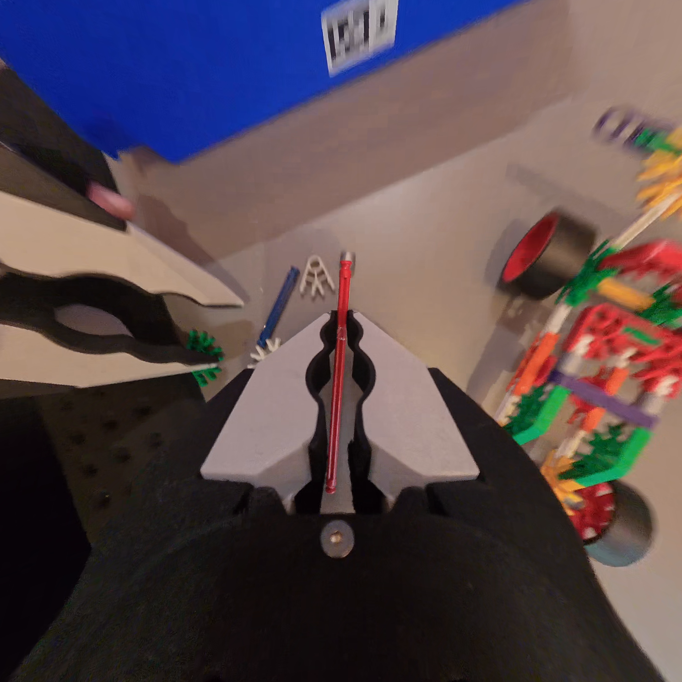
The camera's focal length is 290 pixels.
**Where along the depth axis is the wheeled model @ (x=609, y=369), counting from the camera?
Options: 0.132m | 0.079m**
0.132m

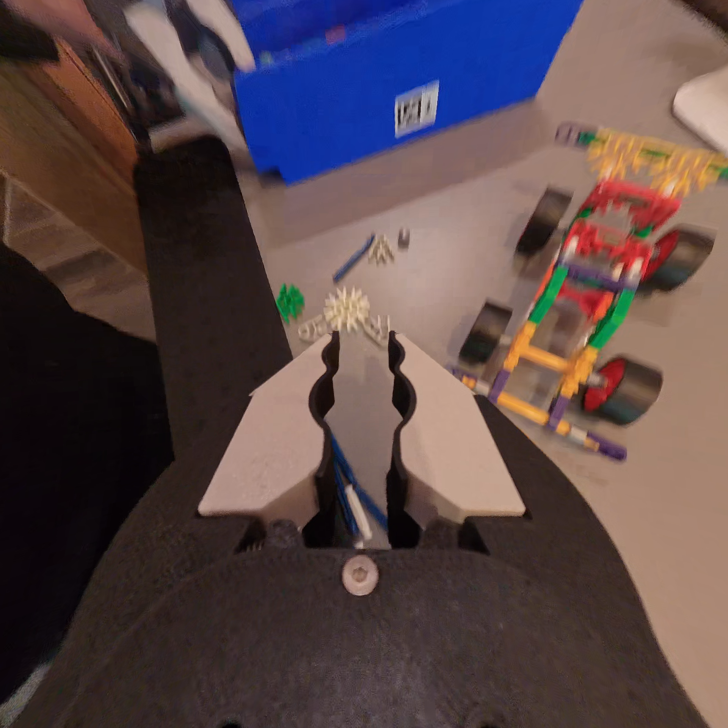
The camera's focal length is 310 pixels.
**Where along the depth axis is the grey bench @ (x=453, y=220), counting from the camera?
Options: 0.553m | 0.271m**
0.271m

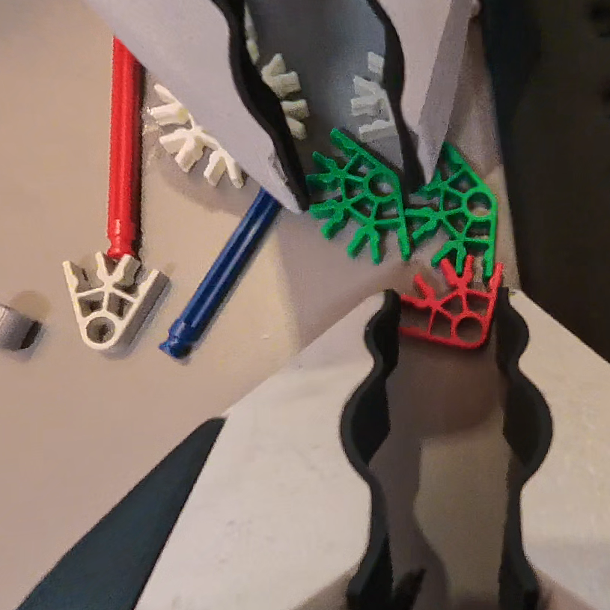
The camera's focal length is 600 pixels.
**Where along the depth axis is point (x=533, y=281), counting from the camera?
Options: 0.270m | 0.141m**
0.141m

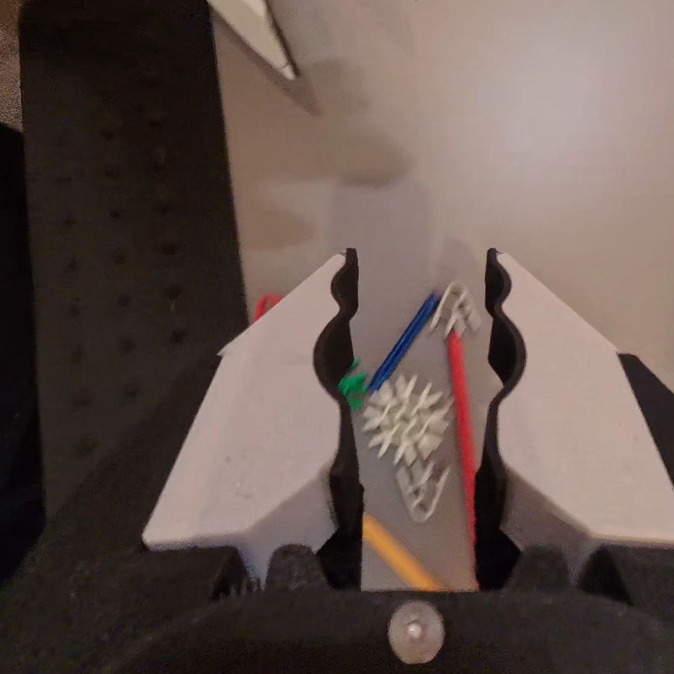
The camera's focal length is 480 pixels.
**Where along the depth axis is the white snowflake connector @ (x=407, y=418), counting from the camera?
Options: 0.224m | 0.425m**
0.224m

